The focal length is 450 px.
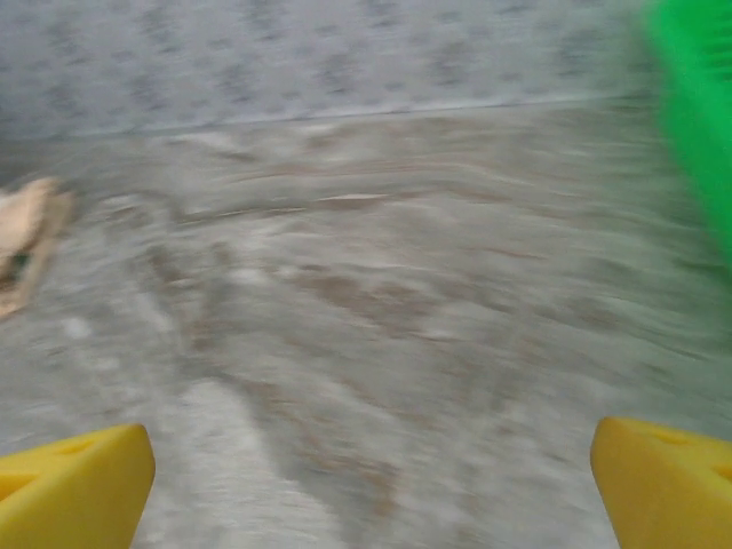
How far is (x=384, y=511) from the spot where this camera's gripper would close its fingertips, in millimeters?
188

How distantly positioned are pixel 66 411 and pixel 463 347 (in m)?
0.295

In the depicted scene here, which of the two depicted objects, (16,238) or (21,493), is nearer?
(21,493)

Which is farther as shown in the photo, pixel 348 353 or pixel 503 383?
pixel 348 353

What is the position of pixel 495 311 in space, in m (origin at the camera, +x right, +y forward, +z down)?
(0.090, 0.312, 0.026)

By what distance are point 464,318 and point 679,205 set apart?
0.189 meters

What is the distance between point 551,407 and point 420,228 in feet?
0.556

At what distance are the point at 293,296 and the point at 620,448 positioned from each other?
0.945 ft

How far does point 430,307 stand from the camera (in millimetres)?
324

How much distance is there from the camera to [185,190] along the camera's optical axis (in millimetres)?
454

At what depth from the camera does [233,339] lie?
0.339 m

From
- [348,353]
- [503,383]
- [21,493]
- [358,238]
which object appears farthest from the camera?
[358,238]

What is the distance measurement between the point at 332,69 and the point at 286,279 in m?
0.239

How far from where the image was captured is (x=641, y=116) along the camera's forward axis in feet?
1.302

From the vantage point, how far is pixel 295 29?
43.0cm

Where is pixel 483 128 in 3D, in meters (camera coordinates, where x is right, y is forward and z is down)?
(0.110, 0.424, -0.140)

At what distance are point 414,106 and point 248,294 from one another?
261 mm

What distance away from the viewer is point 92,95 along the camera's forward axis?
53.0 cm

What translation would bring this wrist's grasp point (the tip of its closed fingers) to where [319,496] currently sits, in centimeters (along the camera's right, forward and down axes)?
(-3.0, 17.0, 9.6)

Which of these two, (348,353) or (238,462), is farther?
(348,353)

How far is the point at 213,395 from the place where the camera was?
1.032ft

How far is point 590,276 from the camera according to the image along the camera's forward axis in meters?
0.314

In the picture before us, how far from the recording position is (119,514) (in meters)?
0.083

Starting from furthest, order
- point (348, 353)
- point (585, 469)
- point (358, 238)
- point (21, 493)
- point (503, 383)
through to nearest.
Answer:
point (358, 238) → point (348, 353) → point (503, 383) → point (585, 469) → point (21, 493)

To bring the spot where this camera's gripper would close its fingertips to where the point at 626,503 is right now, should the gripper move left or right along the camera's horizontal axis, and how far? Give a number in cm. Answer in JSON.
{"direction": "right", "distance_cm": 4.8}

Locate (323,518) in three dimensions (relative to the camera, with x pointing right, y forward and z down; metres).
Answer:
(-0.026, 0.256, 0.141)

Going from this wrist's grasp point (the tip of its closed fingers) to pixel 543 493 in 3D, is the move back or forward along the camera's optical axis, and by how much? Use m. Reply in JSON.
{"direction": "forward", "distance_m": 0.150}
